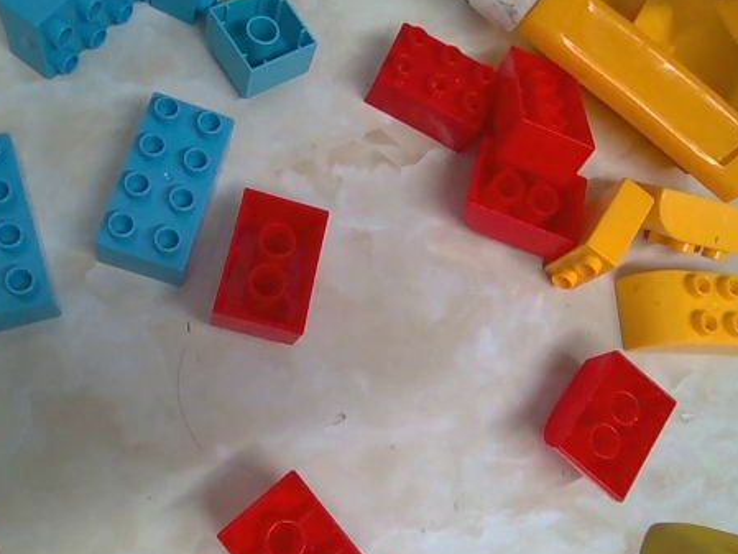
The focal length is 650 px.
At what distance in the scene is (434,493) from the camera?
0.786 ft

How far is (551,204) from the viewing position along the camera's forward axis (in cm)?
27.0

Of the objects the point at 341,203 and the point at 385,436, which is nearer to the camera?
the point at 385,436

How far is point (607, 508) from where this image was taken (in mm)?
259

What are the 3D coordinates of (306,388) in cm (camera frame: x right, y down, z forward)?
(-2.3, 4.2, 23.7)

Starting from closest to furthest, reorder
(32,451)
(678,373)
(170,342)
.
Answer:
1. (32,451)
2. (170,342)
3. (678,373)

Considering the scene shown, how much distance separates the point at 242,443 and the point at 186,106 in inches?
4.94

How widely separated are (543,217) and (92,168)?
0.582ft

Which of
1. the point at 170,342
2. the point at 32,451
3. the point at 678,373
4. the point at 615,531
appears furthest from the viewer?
the point at 678,373

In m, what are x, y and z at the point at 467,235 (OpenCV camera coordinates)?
(0.041, -0.017, 0.279)

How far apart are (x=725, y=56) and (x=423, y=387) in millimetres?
250

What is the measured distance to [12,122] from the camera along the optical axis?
236mm

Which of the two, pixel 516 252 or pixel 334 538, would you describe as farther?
pixel 516 252

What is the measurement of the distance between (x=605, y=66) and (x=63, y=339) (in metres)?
0.243

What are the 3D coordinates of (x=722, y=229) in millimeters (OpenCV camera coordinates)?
(147, -19, 283)

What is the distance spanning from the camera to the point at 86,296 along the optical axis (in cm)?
22.4

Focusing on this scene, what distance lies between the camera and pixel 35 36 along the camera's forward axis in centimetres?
22.3

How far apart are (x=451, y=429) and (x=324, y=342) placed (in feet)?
0.194

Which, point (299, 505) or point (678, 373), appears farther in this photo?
point (678, 373)

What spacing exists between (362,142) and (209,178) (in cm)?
7.5

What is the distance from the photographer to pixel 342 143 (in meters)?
0.276

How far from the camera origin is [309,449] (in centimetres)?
23.1

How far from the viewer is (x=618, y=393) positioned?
25.1 cm
